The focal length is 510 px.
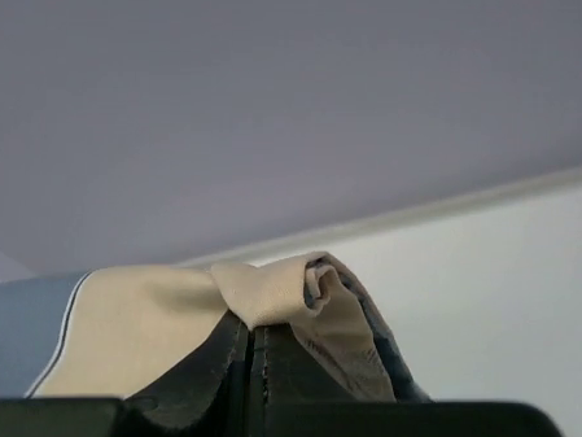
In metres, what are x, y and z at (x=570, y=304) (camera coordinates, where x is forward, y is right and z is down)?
(0.548, 0.299, 0.092)

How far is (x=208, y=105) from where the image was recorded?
0.63 m

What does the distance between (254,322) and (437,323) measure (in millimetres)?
531

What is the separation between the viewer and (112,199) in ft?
2.58

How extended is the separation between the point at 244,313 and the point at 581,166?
2.149 feet

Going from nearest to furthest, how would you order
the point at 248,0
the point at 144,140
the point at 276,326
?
the point at 276,326 → the point at 248,0 → the point at 144,140

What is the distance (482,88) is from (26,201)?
2.235 feet

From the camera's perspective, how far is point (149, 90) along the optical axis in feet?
2.00

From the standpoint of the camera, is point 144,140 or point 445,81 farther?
point 144,140

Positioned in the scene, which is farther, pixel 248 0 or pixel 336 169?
pixel 336 169

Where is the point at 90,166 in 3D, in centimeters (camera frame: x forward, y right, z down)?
(72.6, -28.7, -7.4)

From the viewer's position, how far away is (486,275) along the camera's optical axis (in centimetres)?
61.1

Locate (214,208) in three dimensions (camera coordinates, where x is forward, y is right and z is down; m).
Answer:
(0.790, -0.118, -0.016)

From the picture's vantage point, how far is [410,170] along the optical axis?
0.70 meters

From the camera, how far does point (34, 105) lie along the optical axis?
2.088ft

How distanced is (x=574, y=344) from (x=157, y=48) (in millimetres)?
539

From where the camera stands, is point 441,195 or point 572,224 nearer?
point 572,224

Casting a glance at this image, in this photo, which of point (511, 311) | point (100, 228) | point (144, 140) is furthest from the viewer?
point (100, 228)

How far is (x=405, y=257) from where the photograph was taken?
0.68m

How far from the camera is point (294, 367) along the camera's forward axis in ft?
0.30

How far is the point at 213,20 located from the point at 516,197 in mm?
423

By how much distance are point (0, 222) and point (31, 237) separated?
57mm

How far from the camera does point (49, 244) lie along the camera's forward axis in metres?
0.90
